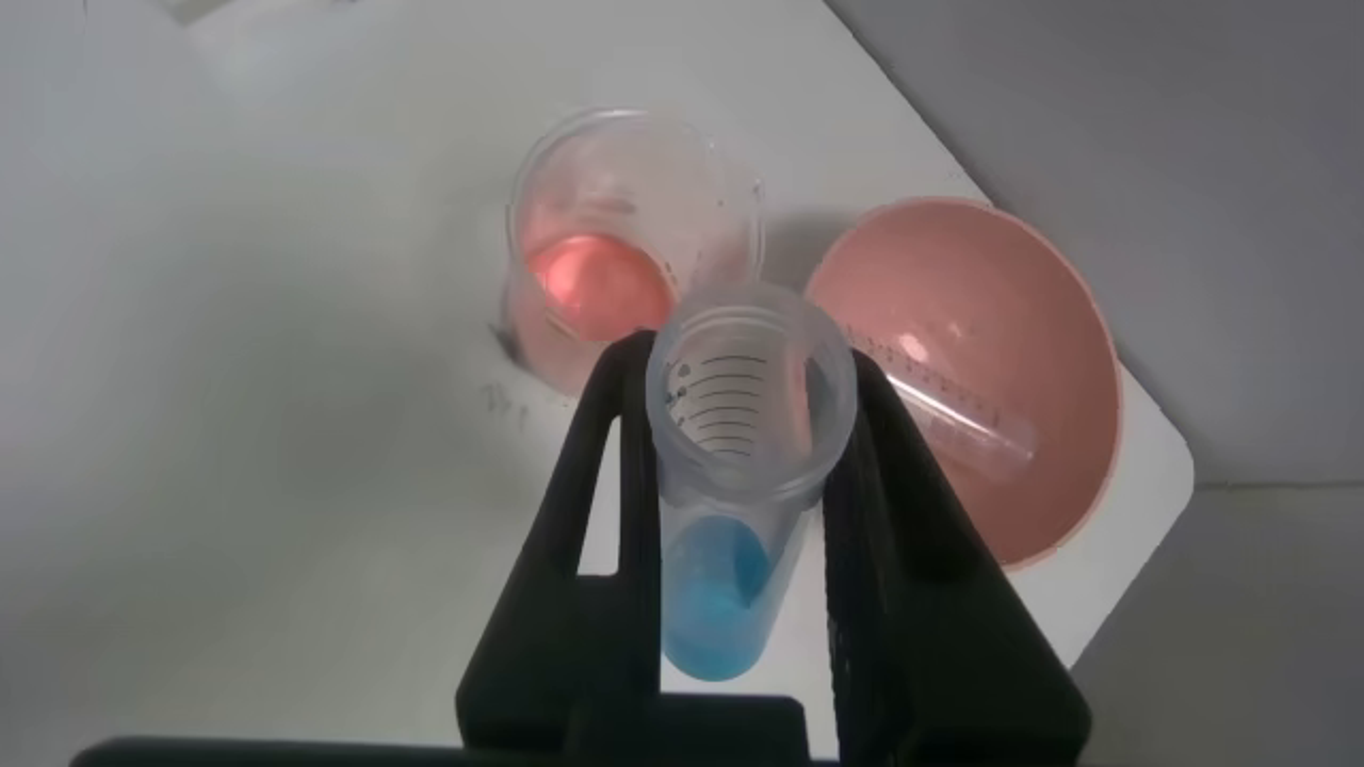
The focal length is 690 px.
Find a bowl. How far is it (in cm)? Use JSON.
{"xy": [949, 286], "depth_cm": 31.0}
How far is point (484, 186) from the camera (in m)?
0.304
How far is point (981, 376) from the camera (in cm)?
32.0
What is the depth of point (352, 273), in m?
0.284
